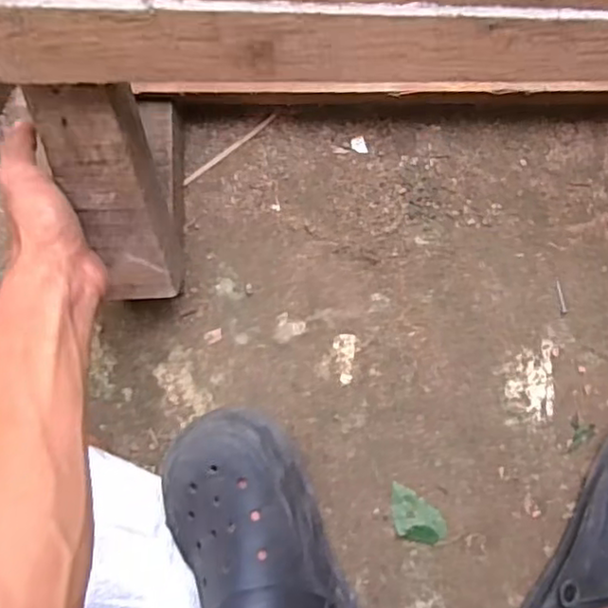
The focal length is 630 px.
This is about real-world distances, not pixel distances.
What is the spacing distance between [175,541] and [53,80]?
35.7 centimetres

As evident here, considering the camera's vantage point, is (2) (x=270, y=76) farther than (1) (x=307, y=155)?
No

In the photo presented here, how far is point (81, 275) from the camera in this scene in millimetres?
448

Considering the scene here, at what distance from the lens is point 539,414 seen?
0.578m

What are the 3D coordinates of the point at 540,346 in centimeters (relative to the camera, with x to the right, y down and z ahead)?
(22.6, 3.8, 57.6)

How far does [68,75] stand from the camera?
396 millimetres

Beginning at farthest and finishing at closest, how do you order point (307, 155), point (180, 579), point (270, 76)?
point (307, 155) > point (180, 579) > point (270, 76)

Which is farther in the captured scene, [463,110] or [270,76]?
[463,110]

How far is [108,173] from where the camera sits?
1.530 ft

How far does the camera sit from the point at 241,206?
62.2 centimetres

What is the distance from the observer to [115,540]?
53.8 centimetres

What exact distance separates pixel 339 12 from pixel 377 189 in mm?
267

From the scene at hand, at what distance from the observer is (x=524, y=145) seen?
579 mm

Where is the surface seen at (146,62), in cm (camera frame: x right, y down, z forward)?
(-8.9, -14.5, 38.4)

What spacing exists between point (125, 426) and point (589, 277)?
0.453 meters

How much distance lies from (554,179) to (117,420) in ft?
1.529

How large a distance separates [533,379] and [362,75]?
13.67 inches

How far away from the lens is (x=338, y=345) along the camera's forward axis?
1.986ft

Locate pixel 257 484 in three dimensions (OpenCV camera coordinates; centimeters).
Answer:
(-3.0, 13.6, 52.8)

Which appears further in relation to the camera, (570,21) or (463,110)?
(463,110)

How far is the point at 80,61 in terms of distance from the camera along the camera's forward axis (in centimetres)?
38.7

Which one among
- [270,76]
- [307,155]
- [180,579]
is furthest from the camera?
[307,155]

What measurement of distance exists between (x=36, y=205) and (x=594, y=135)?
47.9cm
